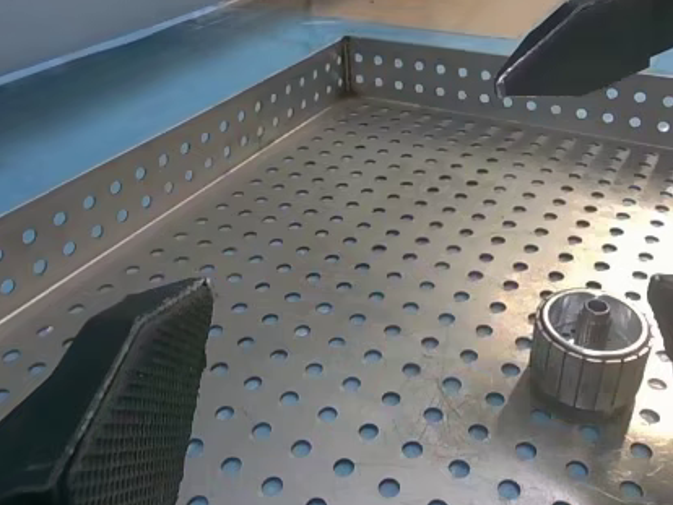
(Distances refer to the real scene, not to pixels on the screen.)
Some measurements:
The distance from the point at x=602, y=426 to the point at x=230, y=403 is 4.7 inches.
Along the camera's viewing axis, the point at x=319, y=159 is 14.0 inches out.
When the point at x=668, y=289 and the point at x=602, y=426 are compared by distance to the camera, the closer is the point at x=668, y=289.
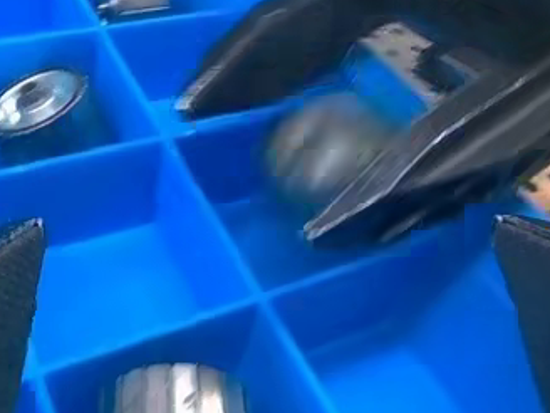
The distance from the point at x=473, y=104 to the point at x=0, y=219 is 4.8 inches.
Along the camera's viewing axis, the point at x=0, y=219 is 6.7 inches out.
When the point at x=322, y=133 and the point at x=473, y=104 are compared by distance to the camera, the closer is the point at x=473, y=104.
